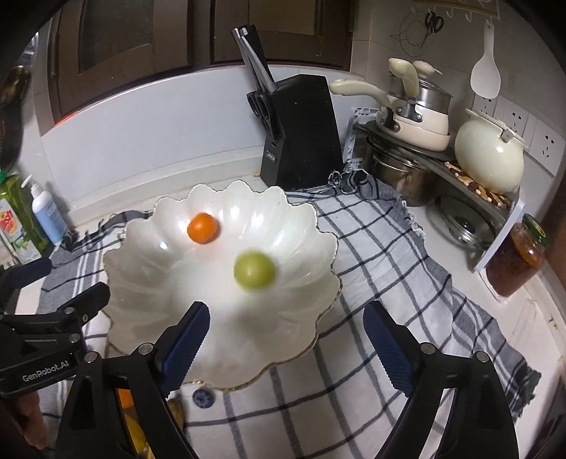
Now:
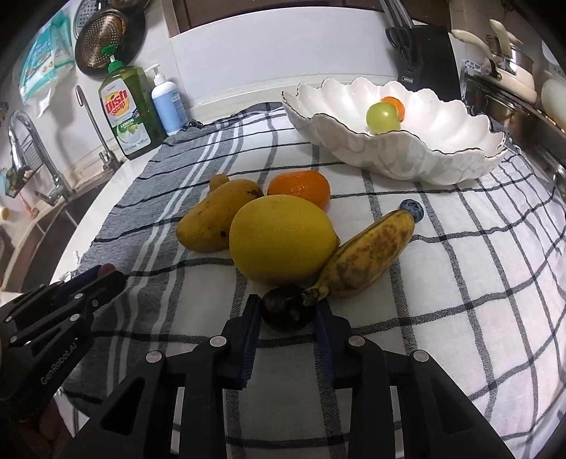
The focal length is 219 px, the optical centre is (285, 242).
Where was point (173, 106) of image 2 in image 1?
[50, 219]
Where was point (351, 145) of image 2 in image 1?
hidden
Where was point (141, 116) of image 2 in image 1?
[28, 233]
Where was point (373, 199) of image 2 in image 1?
hidden
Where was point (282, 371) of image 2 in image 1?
out of view
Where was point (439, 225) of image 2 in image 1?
[231, 406]
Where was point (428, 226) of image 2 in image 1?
[220, 408]
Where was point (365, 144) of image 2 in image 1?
hidden
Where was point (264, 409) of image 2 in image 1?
out of view
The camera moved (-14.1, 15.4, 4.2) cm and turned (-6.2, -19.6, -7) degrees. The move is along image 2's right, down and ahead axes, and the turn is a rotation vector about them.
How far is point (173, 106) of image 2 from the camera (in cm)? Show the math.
In image 1: (50, 219)
Lens distortion: too large to triangulate
Depth ≈ 35.7 cm
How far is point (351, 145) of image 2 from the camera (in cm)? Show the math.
In image 1: hidden, so can't triangulate
Depth ≈ 16.1 cm
